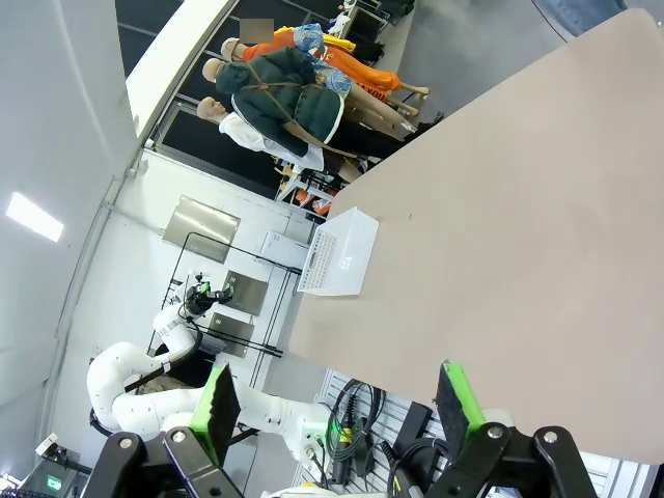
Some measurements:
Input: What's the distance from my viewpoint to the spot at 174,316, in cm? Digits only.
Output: 119.9
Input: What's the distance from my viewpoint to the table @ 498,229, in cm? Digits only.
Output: 52.3
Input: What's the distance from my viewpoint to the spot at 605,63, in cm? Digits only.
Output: 38.3
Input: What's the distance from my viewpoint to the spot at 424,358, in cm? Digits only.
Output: 57.8
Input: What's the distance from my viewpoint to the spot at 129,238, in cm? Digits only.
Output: 383.3
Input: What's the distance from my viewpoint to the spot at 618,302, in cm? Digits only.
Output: 30.5
